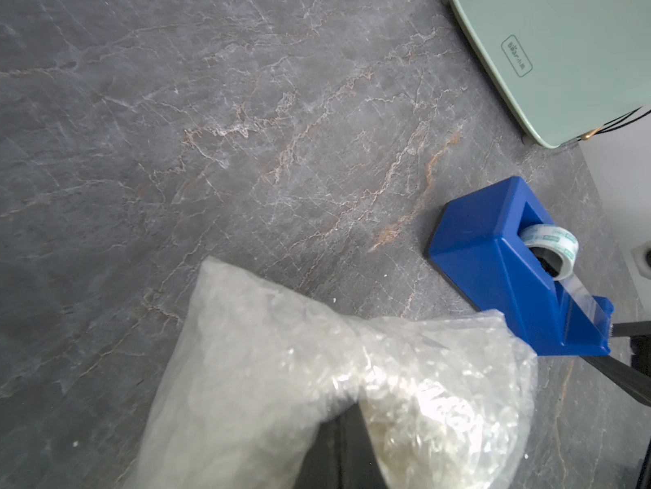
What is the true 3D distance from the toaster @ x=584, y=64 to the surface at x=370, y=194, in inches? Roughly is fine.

9 inches

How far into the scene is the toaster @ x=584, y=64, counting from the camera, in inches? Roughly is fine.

10 inches

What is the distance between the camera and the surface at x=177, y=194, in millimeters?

153 millimeters

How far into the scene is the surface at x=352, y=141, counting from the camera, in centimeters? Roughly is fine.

21 centimeters

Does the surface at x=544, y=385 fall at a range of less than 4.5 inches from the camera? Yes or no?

no

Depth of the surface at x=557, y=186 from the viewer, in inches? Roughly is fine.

14 inches

